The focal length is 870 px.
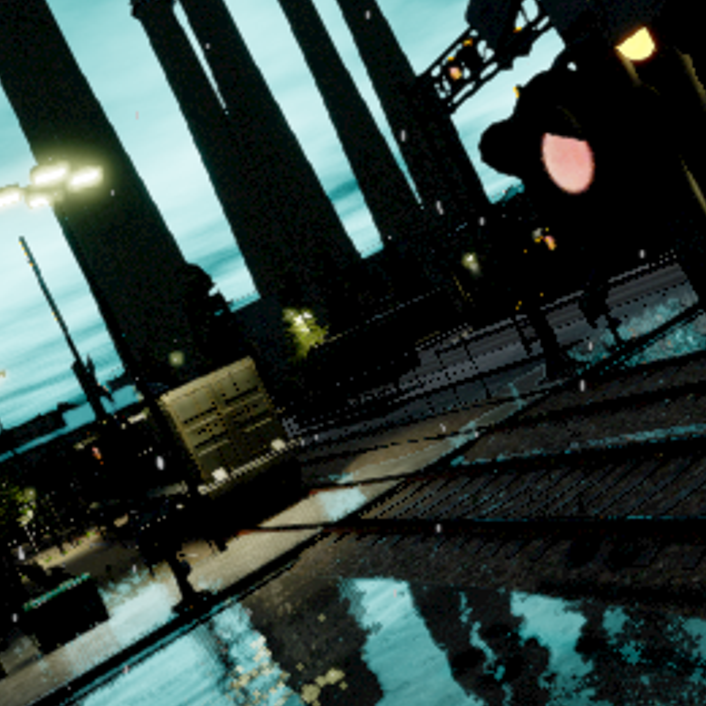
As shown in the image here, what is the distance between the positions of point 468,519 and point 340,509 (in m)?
7.46

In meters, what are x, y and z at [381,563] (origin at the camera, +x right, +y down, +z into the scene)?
(0.60, 3.34, 14.48)

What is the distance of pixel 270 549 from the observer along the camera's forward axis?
19594 mm

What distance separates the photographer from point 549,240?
2326 cm

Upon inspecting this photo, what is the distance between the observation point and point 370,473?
23.0m

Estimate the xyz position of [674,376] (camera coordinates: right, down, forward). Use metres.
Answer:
(6.46, 0.48, 16.52)

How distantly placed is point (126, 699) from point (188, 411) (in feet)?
35.0

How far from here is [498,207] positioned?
61.9 metres

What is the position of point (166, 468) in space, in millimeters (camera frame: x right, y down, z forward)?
(-5203, 3361, 28398)

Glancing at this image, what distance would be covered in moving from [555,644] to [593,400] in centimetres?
1069

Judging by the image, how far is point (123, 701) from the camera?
14.8 m

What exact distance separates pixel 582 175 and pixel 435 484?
49.0 feet

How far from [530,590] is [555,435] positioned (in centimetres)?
743

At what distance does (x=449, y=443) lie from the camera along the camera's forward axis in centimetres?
2131

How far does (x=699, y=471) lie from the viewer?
10399mm

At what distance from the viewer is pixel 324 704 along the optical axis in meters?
10.1

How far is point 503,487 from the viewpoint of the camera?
14.8m
